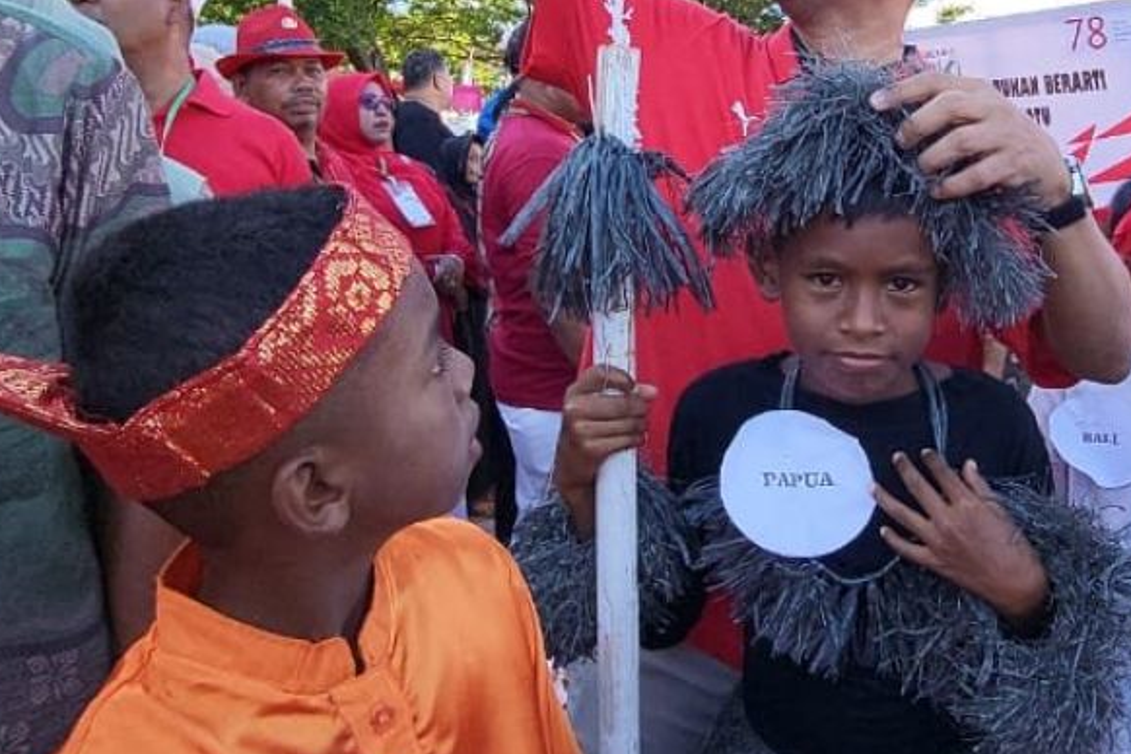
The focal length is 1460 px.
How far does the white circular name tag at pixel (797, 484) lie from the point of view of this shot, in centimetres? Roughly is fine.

approx. 125 cm

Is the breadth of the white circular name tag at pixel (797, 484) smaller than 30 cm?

yes

